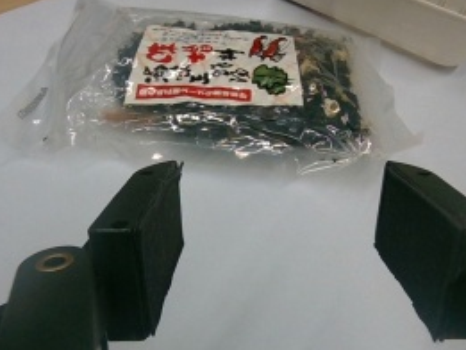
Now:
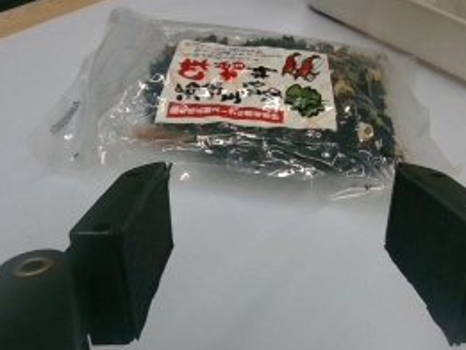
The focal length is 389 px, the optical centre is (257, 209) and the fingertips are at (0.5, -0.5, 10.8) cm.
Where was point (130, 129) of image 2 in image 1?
[99, 112]
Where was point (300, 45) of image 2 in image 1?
[267, 29]
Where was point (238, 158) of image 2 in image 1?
[207, 135]
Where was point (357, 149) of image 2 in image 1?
[324, 124]
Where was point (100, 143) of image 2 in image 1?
[69, 125]
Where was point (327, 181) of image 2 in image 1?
[296, 155]
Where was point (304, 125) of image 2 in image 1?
[271, 103]
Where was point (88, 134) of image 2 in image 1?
[57, 118]
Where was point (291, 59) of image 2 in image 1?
[258, 42]
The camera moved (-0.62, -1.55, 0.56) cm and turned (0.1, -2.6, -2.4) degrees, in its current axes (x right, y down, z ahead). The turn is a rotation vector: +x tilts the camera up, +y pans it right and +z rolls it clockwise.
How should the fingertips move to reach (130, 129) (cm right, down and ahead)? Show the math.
Same point in image 1: (99, 112)
Lens distortion: small
Corrected for the turn = (99, 112) rotated by (-0.1, 2.6, 2.4) degrees = (123, 108)
Disparity in y = 108 - 129 = -21 px
Pixels from centre = 108 - 209 = -101 px
Depth = (focal length * move down - pixels from centre * move ahead) / disparity = (389 * (-1.55) - (-101) * 0.56) / (-21) = (-602.95 - (-56.56)) / (-21) = -546.39 / (-21) = 26.0 cm
Right of the camera = (x - centre x) * depth / focal length = (130 - 257) * 26.0 / 389 = -8.5 cm
Down from the camera = (y - centre y) * depth / focal length = (129 - 209) * 26.0 / 389 = -5.3 cm
Offset = (right, down, depth) - fingertips = (-8.5, -5.3, 26.0) - (0.5, -0.5, 10.8) = (-9.0, -4.8, 15.2) cm
Between the fingers? no
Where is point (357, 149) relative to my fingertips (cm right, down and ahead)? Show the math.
Same point in image 1: (324, 124)
Lens distortion: small
Corrected for the turn = (324, 124) rotated by (-0.1, 2.6, 2.4) degrees = (346, 127)
Disparity in y = 127 - 149 = -22 px
Pixels from centre = 127 - 209 = -82 px
Depth = (focal length * move down - pixels from centre * move ahead) / disparity = (389 * (-1.55) - (-82) * 0.56) / (-22) = (-602.95 - (-45.92)) / (-22) = -557.03 / (-22) = 25.3 cm
Right of the camera = (x - centre x) * depth / focal length = (357 - 257) * 25.3 / 389 = 6.5 cm
Down from the camera = (y - centre y) * depth / focal length = (149 - 209) * 25.3 / 389 = -3.9 cm
Offset = (right, down, depth) - fingertips = (6.5, -3.9, 25.3) - (0.5, -0.5, 10.8) = (6.0, -3.4, 14.5) cm
Between the fingers? no
